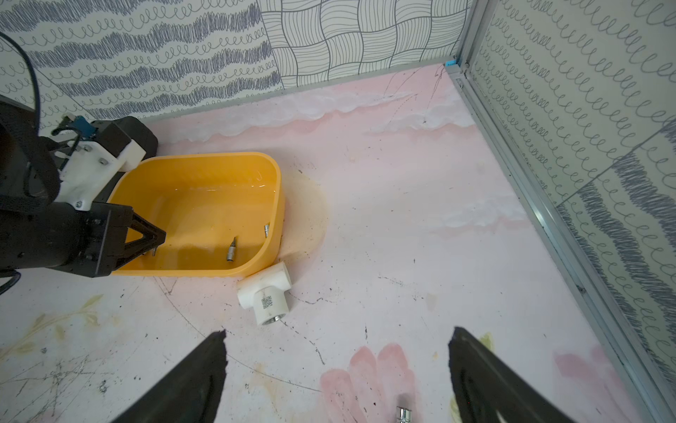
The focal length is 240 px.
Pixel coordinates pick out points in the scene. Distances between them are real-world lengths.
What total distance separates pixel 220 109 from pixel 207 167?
188mm

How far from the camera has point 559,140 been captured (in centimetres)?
34.7

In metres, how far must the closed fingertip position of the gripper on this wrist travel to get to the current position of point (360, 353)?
0.209

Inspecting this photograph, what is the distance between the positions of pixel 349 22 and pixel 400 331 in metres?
0.480

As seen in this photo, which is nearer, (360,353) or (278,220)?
(360,353)

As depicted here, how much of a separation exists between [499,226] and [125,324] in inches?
20.36

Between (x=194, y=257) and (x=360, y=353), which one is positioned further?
(x=194, y=257)

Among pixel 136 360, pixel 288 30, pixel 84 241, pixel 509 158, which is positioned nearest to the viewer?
pixel 84 241

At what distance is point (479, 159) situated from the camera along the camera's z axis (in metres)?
0.371

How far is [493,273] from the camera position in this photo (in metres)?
0.295

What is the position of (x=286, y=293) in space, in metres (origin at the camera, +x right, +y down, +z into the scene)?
(-0.064, 0.106, 0.310)

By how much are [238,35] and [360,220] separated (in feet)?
1.235

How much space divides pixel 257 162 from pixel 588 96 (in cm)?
44.2

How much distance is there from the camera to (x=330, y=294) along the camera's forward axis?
304mm

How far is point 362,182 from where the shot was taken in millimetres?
374

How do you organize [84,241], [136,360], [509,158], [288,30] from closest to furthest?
[84,241]
[136,360]
[509,158]
[288,30]

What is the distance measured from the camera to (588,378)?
242 mm

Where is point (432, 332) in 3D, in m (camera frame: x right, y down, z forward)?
(0.113, 0.136, 0.274)

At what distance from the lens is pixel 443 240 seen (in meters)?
0.320

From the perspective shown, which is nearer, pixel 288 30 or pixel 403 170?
pixel 403 170

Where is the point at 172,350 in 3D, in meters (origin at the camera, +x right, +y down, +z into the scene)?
(-0.202, 0.167, 0.294)

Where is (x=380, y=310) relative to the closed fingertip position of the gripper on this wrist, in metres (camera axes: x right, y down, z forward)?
(0.056, 0.068, 0.195)

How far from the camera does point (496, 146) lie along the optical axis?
39.0cm

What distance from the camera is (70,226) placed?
0.718ft

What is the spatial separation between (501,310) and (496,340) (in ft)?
0.109

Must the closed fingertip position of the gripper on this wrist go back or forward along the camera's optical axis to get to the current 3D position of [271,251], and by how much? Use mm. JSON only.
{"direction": "forward", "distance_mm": 200}

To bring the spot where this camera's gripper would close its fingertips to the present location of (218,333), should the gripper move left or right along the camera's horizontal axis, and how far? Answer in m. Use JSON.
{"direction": "left", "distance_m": 0.045}
